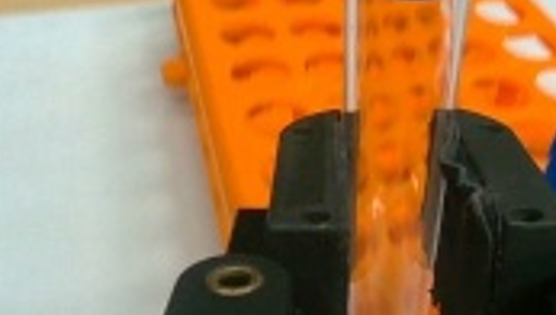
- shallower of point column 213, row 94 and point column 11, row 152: Point column 213, row 94.
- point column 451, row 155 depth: 8.0 cm.
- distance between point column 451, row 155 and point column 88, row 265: 16.1 cm.
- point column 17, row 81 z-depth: 28.7 cm.
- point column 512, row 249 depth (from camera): 7.1 cm.
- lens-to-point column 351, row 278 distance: 8.6 cm.
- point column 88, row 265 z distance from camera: 21.7 cm.
